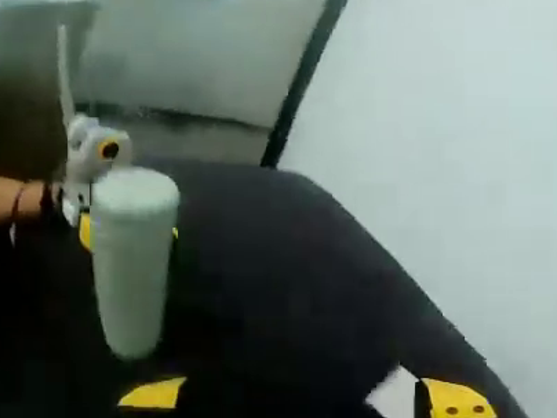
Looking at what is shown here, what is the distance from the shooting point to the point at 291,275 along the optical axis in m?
0.42

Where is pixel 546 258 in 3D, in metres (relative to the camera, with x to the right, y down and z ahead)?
(0.433, 0.063, 0.317)

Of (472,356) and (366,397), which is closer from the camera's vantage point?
(366,397)

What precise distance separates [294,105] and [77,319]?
0.95 meters

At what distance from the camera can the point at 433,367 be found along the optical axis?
328 millimetres

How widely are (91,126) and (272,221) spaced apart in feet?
1.20

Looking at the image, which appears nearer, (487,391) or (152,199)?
(152,199)

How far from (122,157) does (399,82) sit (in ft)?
2.04

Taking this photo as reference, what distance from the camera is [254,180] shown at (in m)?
0.72

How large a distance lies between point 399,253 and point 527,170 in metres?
0.33

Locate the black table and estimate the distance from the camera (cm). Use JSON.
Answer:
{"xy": [283, 276], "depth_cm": 41.4}

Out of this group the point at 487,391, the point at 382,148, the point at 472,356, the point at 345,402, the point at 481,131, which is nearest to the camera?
the point at 345,402

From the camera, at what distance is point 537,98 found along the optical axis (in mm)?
335

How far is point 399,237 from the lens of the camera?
595mm

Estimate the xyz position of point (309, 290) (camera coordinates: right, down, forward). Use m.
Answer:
(0.044, 0.117, 0.406)

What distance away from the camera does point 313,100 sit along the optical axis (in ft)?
3.08

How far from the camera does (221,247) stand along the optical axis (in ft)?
1.41

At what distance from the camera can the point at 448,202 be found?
0.50 metres
